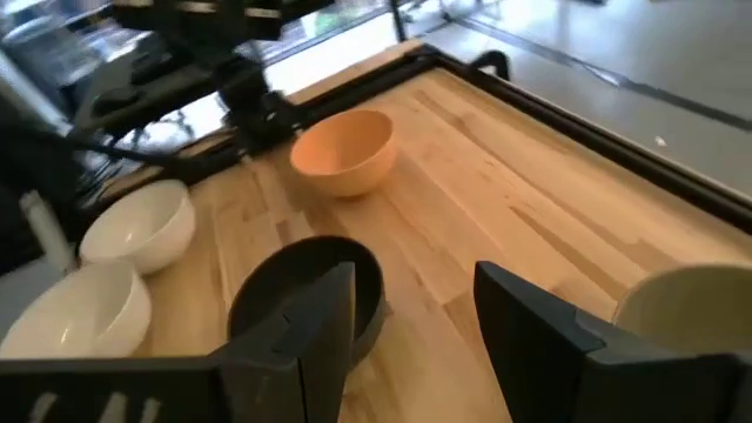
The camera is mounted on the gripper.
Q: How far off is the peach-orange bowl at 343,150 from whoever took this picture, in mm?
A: 592
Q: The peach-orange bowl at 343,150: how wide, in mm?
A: 148
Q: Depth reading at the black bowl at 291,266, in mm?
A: 415
